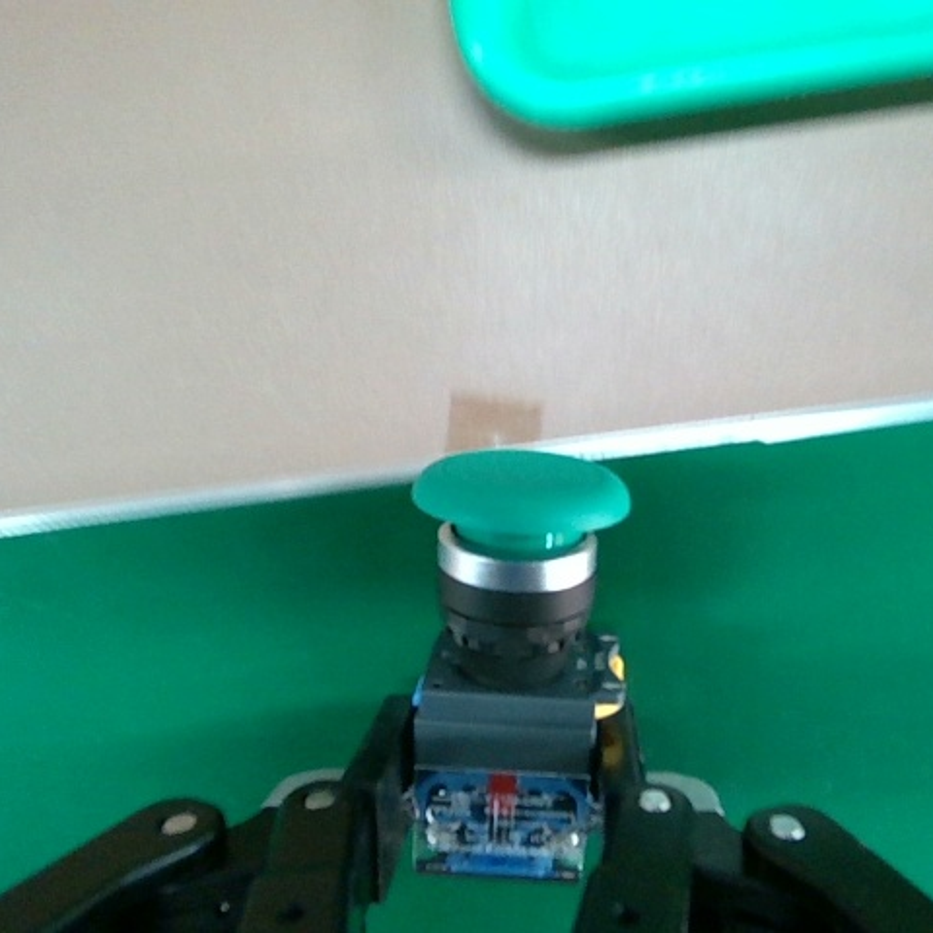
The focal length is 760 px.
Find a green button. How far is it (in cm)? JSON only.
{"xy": [514, 504], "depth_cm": 13.3}
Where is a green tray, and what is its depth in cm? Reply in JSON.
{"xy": [562, 63], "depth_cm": 21.9}
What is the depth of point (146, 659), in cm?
17.2
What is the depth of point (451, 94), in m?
0.22
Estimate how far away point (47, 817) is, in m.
0.18
